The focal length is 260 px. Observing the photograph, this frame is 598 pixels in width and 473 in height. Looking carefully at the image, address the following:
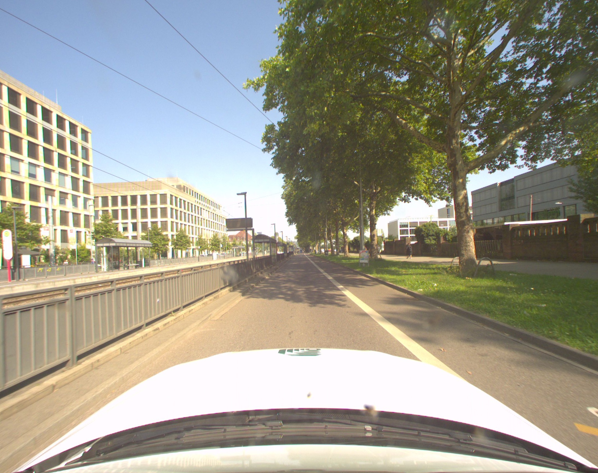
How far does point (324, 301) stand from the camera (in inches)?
299

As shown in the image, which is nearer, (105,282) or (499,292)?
(499,292)

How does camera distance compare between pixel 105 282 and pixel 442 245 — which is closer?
pixel 105 282

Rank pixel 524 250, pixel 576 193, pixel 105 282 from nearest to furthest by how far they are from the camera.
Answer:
1. pixel 105 282
2. pixel 524 250
3. pixel 576 193

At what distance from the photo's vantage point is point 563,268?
38.2 feet

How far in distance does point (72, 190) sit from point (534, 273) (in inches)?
2835

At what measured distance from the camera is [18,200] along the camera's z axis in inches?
1690

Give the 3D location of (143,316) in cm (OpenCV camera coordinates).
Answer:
(-274, 139, 446)

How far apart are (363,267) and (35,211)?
5892 cm

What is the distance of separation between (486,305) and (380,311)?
2.20 metres

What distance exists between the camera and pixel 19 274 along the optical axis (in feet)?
52.4

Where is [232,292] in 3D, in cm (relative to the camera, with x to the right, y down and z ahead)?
(-236, 196, 903)

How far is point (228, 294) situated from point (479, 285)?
8.21m

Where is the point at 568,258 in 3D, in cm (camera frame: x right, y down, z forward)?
(1539, 129, 1504)

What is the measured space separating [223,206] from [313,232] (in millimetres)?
47657

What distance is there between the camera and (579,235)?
14488mm

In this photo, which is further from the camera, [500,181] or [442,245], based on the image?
[500,181]

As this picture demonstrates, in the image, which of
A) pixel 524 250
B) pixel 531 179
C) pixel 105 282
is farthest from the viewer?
pixel 531 179

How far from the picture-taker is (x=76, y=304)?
6471 millimetres

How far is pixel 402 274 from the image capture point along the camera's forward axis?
1227 cm

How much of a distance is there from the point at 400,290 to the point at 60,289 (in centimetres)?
1663

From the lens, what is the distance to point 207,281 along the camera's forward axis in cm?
757

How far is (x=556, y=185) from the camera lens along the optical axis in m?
51.1
